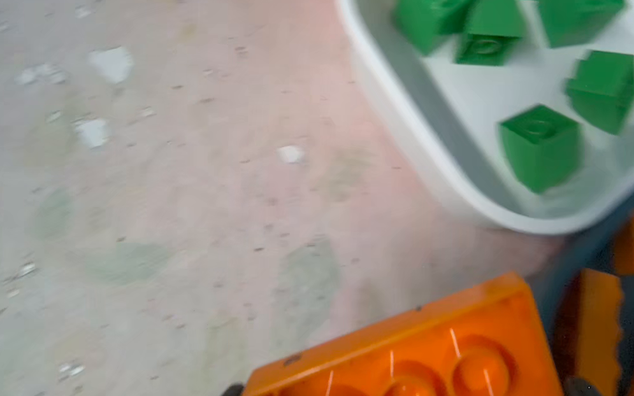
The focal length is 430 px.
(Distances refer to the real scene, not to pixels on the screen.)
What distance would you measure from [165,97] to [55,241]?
0.258ft

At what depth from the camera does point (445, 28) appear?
223 mm

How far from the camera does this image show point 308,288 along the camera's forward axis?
0.22 metres

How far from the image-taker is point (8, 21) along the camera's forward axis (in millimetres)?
246

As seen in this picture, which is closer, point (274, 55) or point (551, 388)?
point (551, 388)

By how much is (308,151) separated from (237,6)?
9.0cm

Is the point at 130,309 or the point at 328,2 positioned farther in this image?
the point at 328,2

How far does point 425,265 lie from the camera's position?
225mm

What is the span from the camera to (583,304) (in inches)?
7.37

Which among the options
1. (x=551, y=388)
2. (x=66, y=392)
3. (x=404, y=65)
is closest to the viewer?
(x=551, y=388)

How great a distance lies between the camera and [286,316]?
0.22 metres

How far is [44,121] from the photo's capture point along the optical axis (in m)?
0.24

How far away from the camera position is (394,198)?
23.1 centimetres

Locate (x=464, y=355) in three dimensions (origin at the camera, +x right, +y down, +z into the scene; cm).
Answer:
(3.0, 2.9, 8.5)

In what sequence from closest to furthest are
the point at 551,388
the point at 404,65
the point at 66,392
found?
the point at 551,388, the point at 66,392, the point at 404,65

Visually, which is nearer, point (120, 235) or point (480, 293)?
point (480, 293)

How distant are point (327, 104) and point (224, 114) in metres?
0.05

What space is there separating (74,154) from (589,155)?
0.901 ft

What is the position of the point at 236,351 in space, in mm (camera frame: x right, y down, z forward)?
(-34, 65, 217)

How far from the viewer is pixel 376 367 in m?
0.09

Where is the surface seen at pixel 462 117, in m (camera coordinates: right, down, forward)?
(0.086, -0.044, 0.238)

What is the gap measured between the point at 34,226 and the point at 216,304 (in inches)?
3.47
